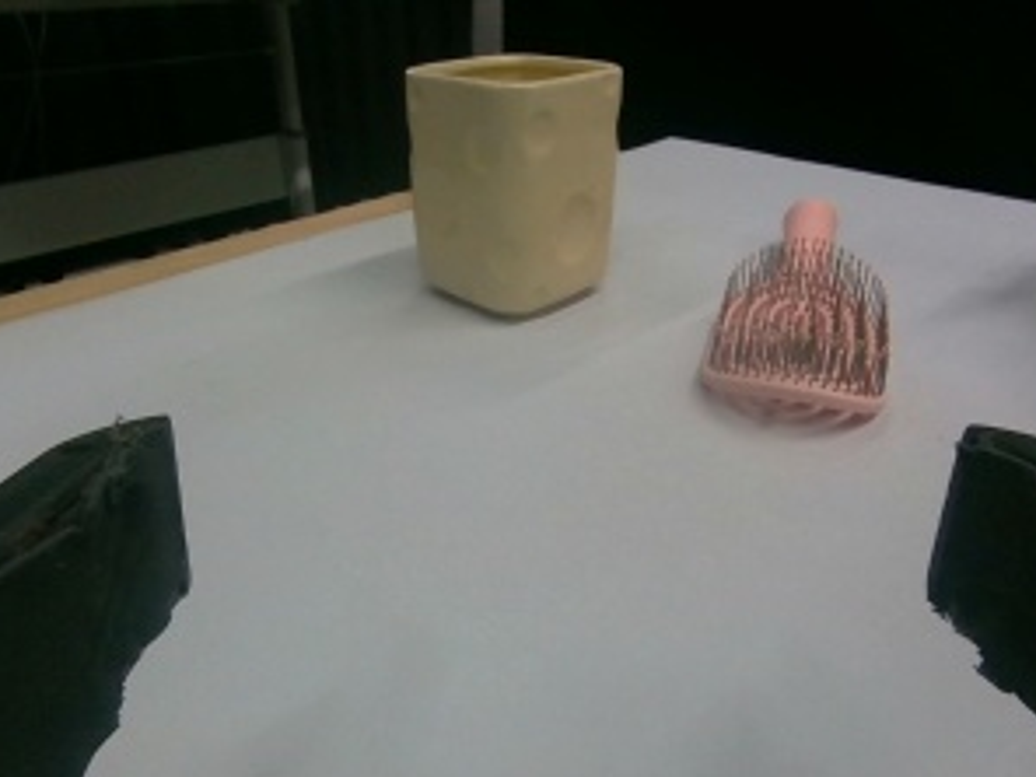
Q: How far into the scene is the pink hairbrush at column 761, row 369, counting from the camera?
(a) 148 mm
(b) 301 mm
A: (b) 301 mm
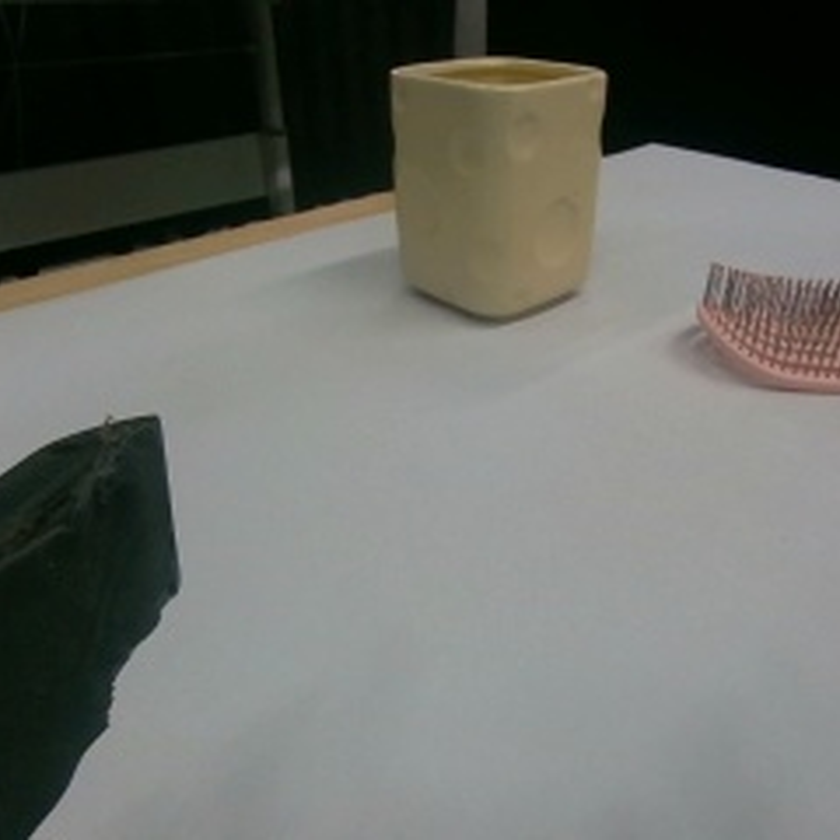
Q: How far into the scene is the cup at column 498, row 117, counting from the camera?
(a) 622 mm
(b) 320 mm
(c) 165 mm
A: (b) 320 mm
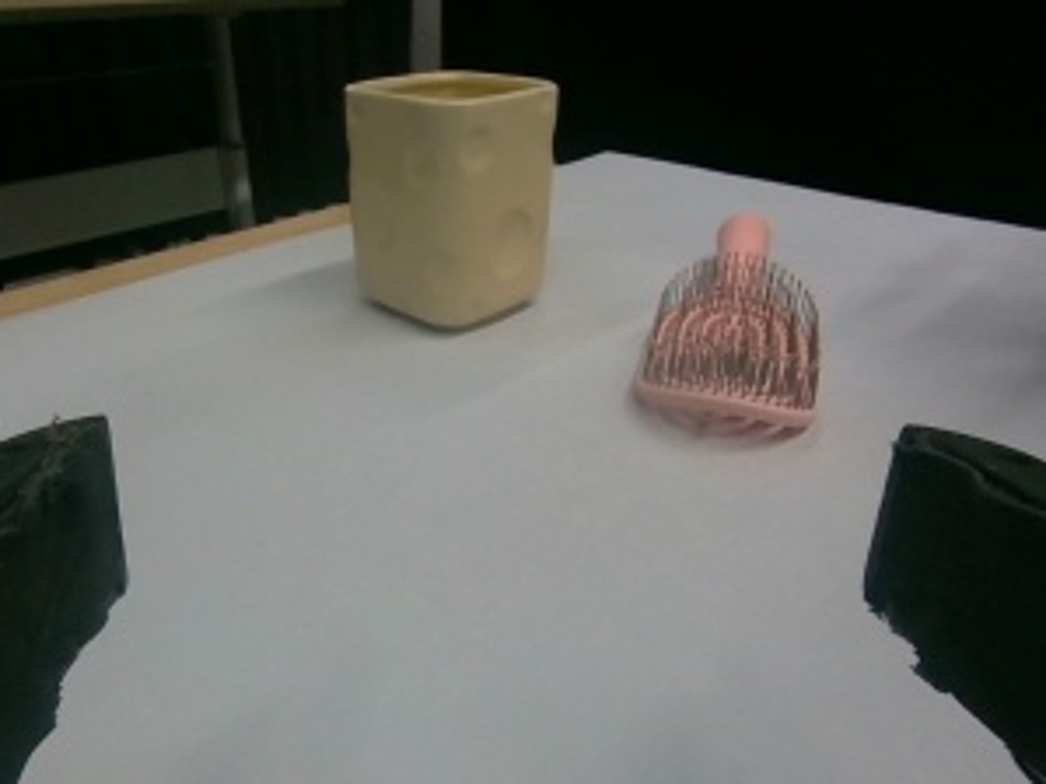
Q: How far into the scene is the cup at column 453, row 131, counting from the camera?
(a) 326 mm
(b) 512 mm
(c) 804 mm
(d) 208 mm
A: (a) 326 mm
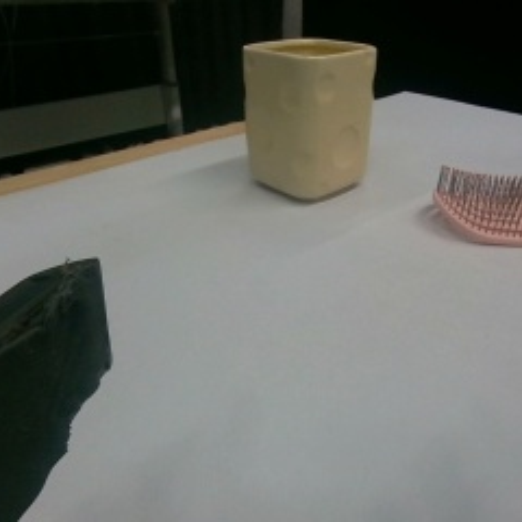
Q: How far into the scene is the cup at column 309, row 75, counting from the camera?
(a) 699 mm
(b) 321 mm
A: (b) 321 mm
